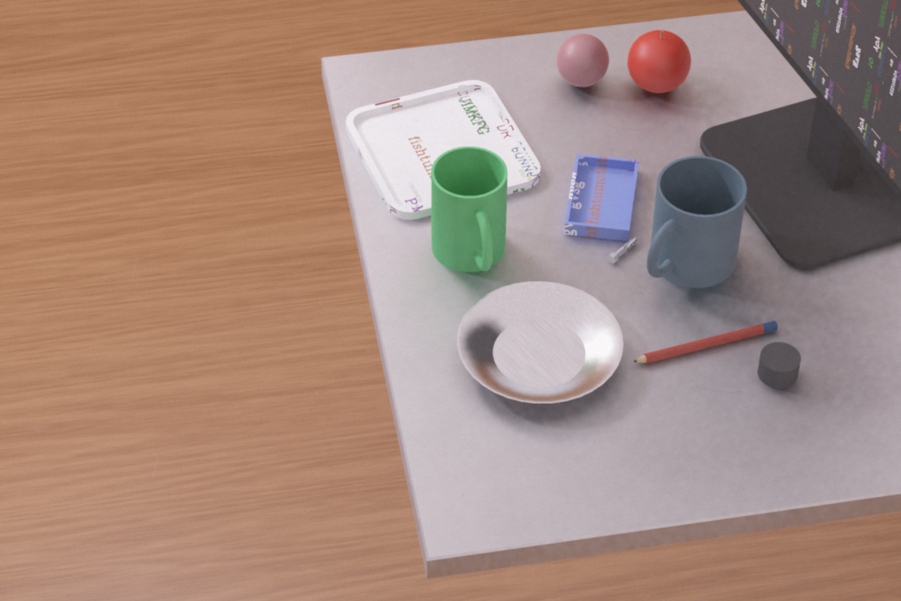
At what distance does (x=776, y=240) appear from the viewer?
2070 millimetres

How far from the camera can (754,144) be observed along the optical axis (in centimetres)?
216.9

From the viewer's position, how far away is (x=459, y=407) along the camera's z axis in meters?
1.930

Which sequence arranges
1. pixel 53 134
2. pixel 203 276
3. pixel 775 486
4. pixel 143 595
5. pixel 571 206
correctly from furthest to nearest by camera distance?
pixel 53 134 → pixel 203 276 → pixel 143 595 → pixel 571 206 → pixel 775 486

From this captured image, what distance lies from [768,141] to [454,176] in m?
0.351

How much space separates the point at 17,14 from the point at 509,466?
6.270 feet

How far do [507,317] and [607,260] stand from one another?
132mm

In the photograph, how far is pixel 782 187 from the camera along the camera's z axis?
212.3cm

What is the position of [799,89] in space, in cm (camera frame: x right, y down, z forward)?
(37.7, -22.7, 224.5)

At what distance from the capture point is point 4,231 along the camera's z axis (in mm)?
3145

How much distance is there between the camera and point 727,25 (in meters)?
2.321

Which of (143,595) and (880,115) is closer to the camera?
(880,115)

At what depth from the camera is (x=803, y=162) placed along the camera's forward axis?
215.0cm

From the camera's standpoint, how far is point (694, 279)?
2.030m

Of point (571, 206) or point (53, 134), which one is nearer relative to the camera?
point (571, 206)

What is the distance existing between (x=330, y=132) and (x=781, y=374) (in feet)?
4.903

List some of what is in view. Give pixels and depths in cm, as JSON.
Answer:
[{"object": "tray", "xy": [429, 131], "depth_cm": 219.2}, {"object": "cap", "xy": [778, 365], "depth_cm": 193.6}]

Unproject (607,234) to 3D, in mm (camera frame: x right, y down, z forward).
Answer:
(157, -66, 2081)
